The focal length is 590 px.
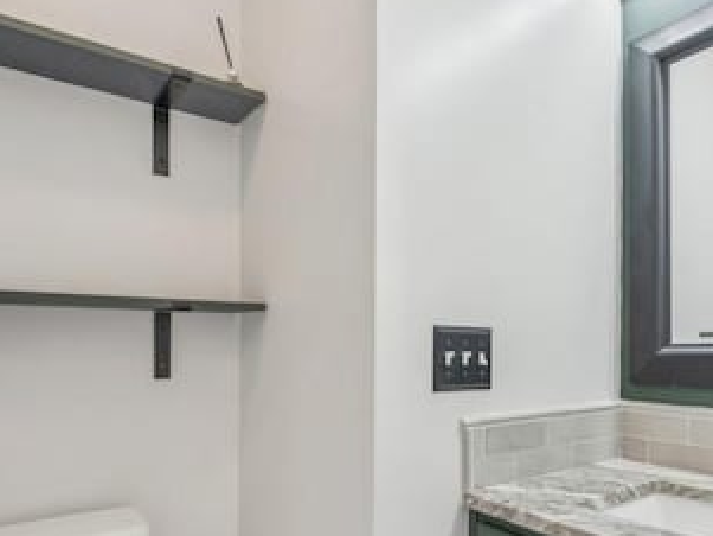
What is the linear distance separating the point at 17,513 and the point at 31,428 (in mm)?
198

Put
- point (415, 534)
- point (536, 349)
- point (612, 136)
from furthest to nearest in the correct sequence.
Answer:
point (612, 136) > point (536, 349) > point (415, 534)

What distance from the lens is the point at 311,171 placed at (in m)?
1.38

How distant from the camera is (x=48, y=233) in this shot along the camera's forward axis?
147 centimetres

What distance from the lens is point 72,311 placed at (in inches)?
57.5

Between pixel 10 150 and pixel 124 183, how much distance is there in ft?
0.82

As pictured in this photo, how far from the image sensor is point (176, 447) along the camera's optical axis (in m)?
1.55

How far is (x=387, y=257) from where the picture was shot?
1132 mm

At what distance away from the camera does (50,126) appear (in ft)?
4.93

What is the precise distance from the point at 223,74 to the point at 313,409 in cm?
103

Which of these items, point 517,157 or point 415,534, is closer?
point 415,534

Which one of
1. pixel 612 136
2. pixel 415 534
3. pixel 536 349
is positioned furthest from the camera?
pixel 612 136

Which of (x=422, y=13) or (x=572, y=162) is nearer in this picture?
(x=422, y=13)

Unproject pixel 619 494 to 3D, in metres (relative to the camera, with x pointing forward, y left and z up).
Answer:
(1.16, -0.55, -0.48)

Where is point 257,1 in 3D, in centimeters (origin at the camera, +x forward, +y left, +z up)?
(175, 26, 70)

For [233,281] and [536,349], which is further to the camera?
[233,281]

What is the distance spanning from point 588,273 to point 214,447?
43.7 inches

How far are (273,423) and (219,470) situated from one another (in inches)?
11.6

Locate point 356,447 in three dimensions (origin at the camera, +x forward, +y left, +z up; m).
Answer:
(1.12, 0.00, -0.36)

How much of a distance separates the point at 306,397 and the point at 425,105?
2.18 ft

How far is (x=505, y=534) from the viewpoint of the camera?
1074 millimetres

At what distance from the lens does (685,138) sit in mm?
1541

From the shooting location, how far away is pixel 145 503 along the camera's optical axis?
4.88ft
